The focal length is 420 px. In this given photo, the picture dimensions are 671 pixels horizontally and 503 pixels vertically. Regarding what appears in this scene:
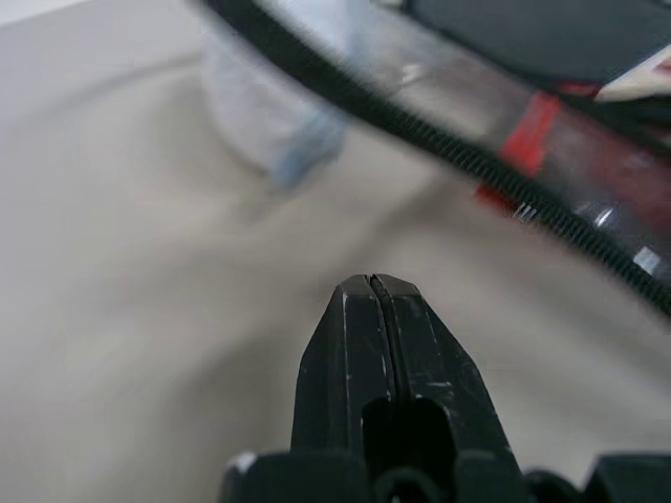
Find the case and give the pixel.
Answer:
(494,178)

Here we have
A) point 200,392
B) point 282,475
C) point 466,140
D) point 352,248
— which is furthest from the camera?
point 352,248

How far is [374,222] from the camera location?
0.496 feet

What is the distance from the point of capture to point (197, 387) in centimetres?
10.8

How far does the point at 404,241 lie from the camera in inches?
5.73

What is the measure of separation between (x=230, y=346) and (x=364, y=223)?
0.065 meters

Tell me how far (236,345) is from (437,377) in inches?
2.61

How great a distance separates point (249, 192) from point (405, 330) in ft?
0.348

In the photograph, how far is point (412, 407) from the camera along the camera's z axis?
0.060 m

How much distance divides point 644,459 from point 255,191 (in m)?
0.138

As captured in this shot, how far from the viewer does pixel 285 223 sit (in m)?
0.149

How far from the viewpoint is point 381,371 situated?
0.207 feet

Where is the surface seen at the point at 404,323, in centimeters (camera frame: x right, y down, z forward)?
(1.2, 1.2, 7.1)

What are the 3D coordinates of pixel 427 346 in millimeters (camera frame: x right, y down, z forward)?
(15, 15, 68)

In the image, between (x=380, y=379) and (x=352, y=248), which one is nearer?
(x=380, y=379)

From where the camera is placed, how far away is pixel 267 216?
0.151 metres

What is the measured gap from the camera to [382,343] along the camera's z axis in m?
0.068

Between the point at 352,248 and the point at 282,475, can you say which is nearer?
the point at 282,475
